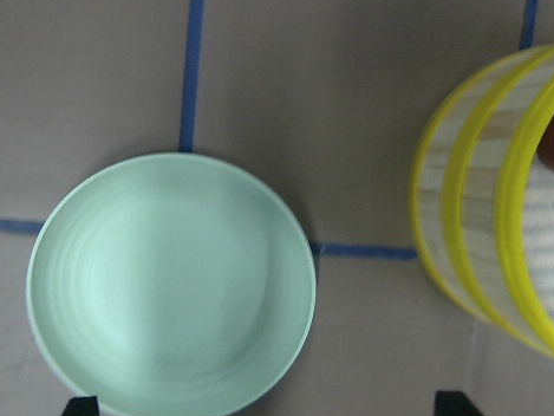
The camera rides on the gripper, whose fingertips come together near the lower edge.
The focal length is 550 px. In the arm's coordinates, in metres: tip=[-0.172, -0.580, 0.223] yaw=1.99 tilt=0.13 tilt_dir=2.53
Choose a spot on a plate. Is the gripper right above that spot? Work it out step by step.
Plate: pixel (171, 281)
Going straight down, the gripper lands at: (203, 276)
Error right in the picture ~ -0.023 m
Error up in the picture ~ -0.004 m
Picture right, in the arm's axes = (cos(yaw), sin(yaw)) = (cos(1.99), sin(1.99)) = (-0.407, 0.913)
Picture up, in the arm's axes = (-sin(yaw), cos(yaw)) = (-0.913, -0.407)
Move = error right * picture right + error up * picture up = -0.023 * (-0.407, 0.913) + (-0.004) * (-0.913, -0.407) = (0.013, -0.019) m
Target = tip + move = (-0.172, -0.580) + (0.013, -0.019) = (-0.159, -0.599) m
Length of the move = sqrt(0.013**2 + (-0.019)**2) = 0.023 m
Lined up (within 0.02 m)? 0.023 >= 0.02, so no
